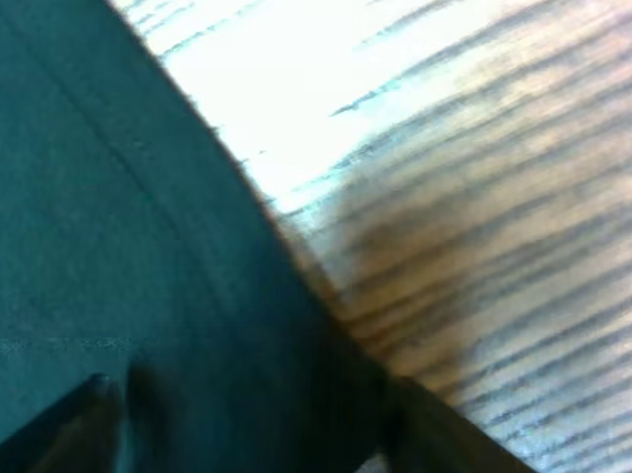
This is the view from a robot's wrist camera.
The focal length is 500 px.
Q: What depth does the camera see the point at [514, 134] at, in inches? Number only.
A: 3.9
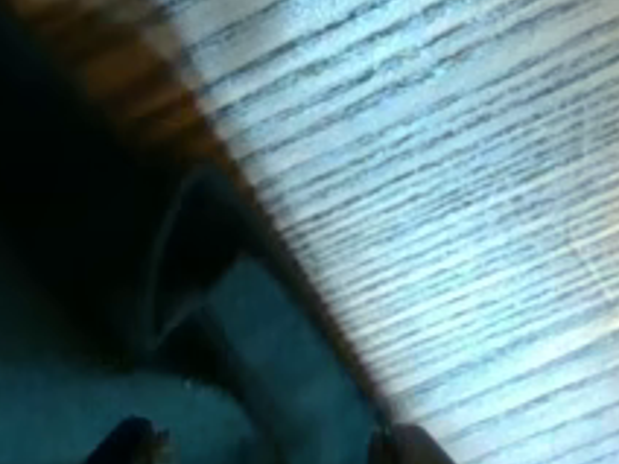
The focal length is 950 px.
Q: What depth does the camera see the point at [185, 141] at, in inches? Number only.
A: 4.5
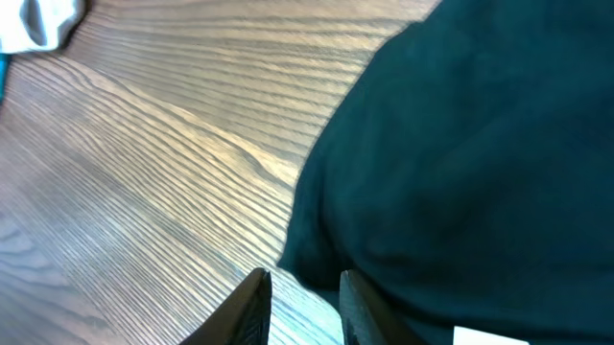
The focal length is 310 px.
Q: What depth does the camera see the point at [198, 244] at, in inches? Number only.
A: 8.1
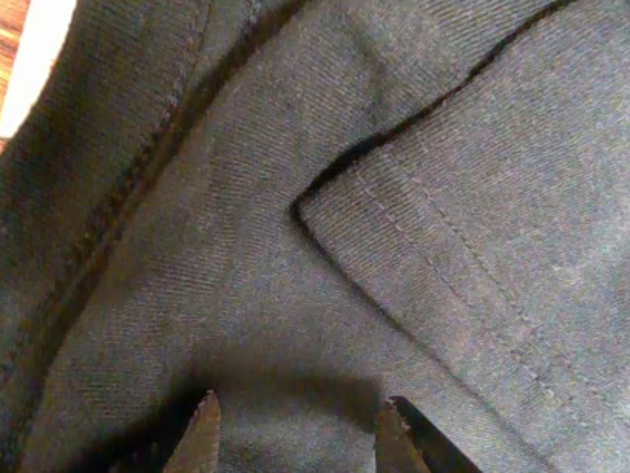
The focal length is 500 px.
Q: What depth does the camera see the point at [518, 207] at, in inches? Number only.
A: 3.5
